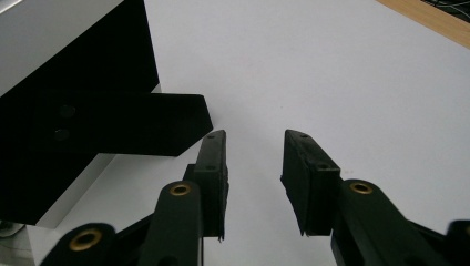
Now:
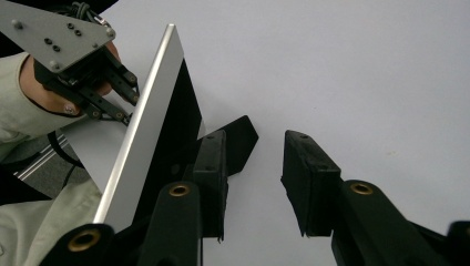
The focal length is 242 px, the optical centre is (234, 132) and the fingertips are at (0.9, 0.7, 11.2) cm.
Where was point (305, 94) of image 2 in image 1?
[276, 91]
